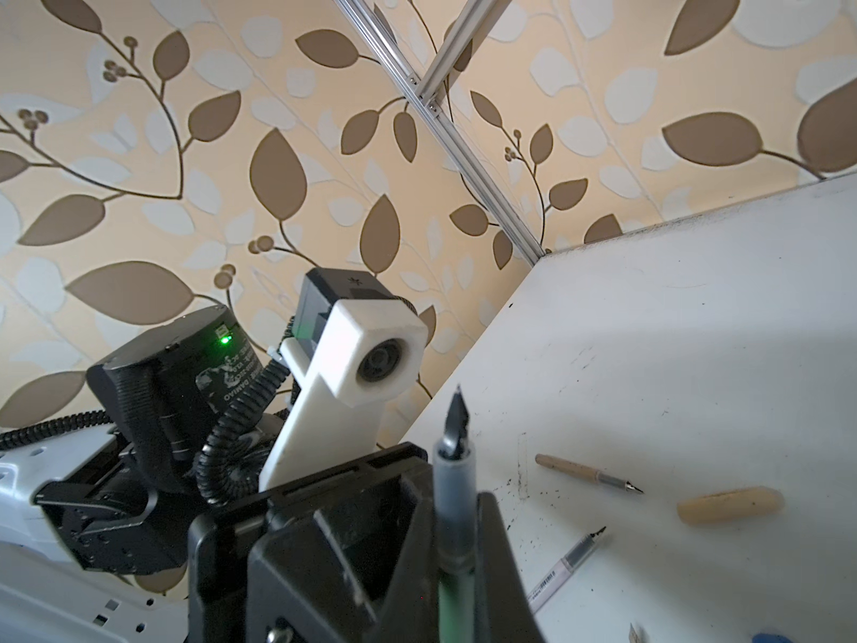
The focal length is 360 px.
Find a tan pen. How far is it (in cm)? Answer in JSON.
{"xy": [586, 475], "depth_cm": 33.3}
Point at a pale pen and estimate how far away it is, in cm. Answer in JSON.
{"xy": [567, 571], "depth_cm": 28.9}
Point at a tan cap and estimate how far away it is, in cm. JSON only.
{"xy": [730, 505], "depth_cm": 24.2}
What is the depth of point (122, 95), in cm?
56.9
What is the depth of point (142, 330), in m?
0.57
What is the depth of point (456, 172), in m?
0.82
